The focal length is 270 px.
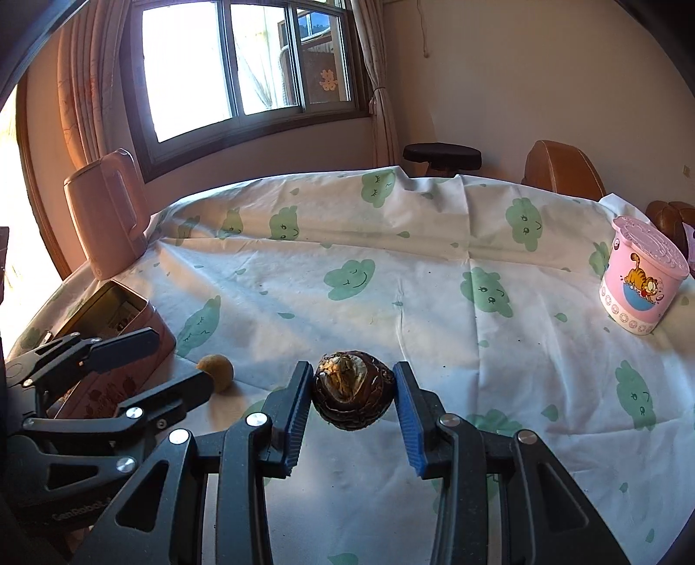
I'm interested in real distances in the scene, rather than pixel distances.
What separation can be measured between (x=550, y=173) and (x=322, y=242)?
110.2cm

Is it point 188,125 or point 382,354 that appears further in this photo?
point 188,125

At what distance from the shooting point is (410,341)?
18.0 centimetres

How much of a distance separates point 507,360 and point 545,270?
0.14m

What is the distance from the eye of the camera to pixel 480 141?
1730 mm

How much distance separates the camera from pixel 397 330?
0.19 meters

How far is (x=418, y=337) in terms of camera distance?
18.1cm

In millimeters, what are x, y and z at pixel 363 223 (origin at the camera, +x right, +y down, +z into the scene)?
(15, -84, 288)

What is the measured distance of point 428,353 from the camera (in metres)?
0.17

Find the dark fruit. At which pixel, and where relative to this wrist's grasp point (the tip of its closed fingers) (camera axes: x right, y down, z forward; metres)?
(353, 396), offset (0.000, 0.002, -0.028)

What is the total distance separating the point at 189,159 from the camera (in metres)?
0.95

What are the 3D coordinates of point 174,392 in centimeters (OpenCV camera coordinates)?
(-8.0, 4.2, 9.7)

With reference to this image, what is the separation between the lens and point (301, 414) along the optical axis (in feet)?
0.30

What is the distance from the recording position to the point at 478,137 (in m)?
1.72

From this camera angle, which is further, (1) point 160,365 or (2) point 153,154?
(2) point 153,154

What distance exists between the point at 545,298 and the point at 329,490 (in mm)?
228

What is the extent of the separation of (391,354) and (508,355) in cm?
8.3

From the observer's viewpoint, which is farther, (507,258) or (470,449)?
(507,258)
